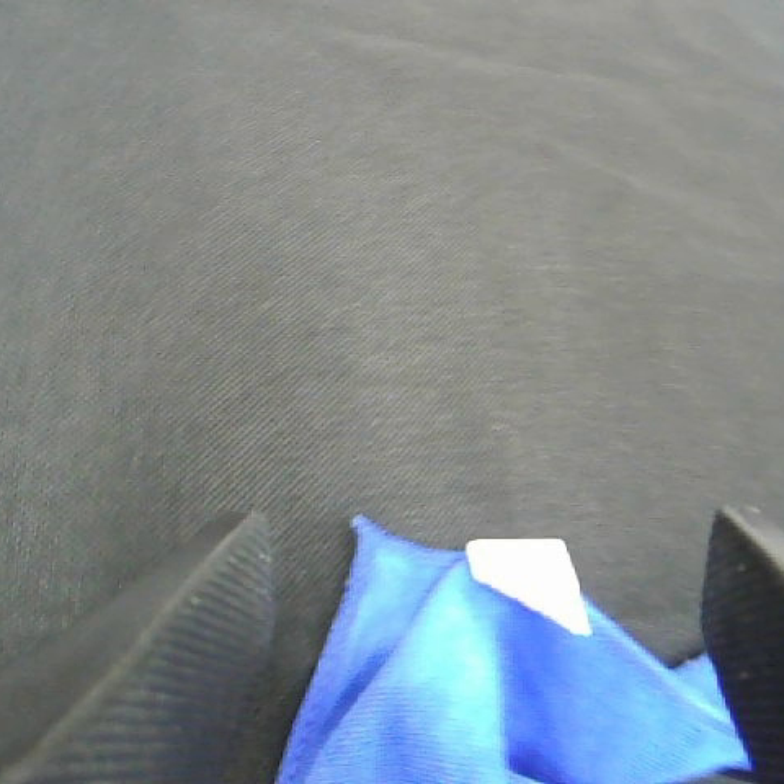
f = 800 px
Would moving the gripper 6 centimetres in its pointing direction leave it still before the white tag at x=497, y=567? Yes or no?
yes

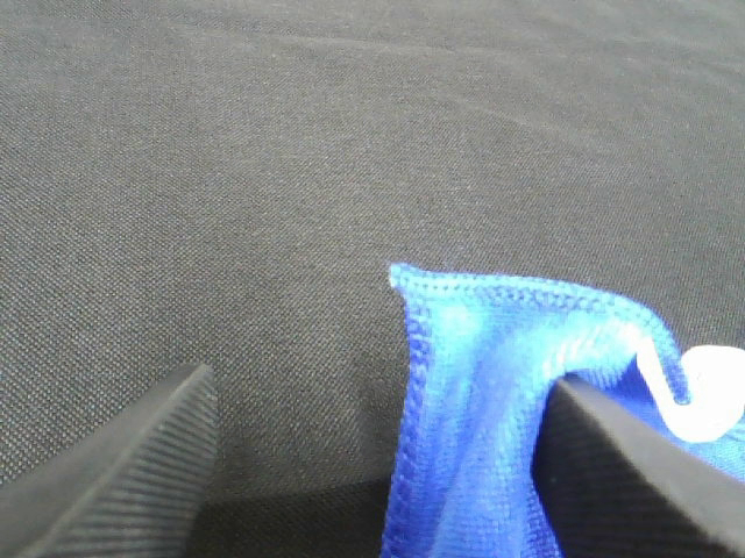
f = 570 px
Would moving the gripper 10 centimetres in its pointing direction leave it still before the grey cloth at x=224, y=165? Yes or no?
yes

